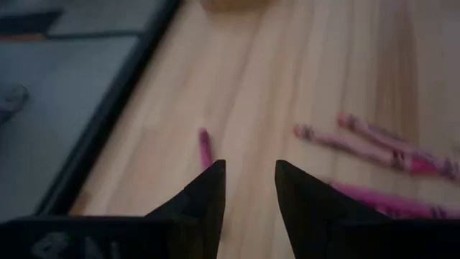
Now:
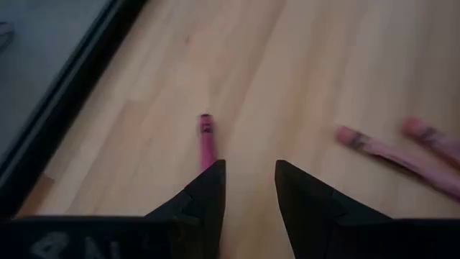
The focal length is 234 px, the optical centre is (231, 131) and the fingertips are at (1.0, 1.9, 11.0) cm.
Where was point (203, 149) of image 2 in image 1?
[203, 154]
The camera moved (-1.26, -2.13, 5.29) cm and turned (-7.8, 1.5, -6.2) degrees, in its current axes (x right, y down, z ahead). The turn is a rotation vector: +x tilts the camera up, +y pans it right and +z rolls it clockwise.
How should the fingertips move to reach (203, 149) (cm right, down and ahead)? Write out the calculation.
Match in image 1: (203, 154)
Lens distortion: small
Corrected for the turn = (203, 154) rotated by (7.8, -1.5, 6.2) degrees = (196, 119)
Shift in y = 119 − 149 = -30 px
Pixels from centre = 119 − 131 = -12 px
Depth = (focal length × move down − pixels from centre × move ahead) / shift = (234 × (-2.13) − (-12) × 5.29) / (-30) = (-498.42 − (-63.48)) / (-30) = -434.94 / (-30) = 14.5 cm
Right of the camera = (x − centre x) × depth / focal length = (203 − 231) × 14.5 / 234 = -1.7 cm
Down from the camera = (y − centre y) × depth / focal length = (149 − 131) × 14.5 / 234 = 1.1 cm
Offset = (right, down, depth) − fingertips = (-1.7, 1.1, 14.5) − (1.0, 1.9, 11.0) = (-2.7, -0.8, 3.5) cm
Would closing now pinch that exact spot? no
